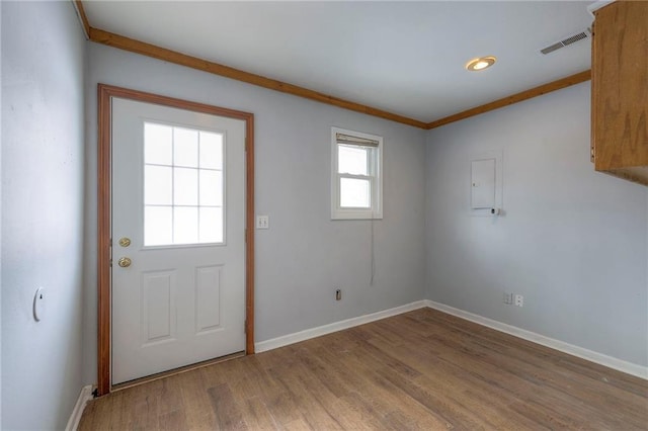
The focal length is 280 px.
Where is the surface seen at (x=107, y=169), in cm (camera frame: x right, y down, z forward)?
(-150, -32, 191)

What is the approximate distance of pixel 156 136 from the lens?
6.83 ft

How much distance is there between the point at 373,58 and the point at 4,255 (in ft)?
7.75

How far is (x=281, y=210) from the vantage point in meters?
2.63

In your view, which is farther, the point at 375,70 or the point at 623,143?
the point at 375,70

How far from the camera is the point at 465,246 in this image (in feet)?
10.9

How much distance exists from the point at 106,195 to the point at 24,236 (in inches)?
39.1

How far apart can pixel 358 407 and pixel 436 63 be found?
2.63m

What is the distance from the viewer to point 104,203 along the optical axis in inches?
74.8

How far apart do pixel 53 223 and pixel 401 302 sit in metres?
3.36

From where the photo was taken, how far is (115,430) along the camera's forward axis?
159 centimetres

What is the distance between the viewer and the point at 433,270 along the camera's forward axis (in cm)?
369

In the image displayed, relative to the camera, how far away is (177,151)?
217cm

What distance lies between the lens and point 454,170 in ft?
11.3

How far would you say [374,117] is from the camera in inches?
129

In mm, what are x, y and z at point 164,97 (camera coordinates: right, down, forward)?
(-1211, -896, 2098)

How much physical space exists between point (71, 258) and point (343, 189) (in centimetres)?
232

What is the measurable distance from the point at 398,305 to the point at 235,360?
205 cm

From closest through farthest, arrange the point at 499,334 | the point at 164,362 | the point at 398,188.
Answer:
the point at 164,362, the point at 499,334, the point at 398,188

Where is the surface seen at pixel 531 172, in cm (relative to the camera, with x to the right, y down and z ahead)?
(207, -43, 276)

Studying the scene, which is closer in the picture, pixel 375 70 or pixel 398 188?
pixel 375 70

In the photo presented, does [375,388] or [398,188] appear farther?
[398,188]

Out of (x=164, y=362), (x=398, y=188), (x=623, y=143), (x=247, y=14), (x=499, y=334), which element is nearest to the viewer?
(x=623, y=143)
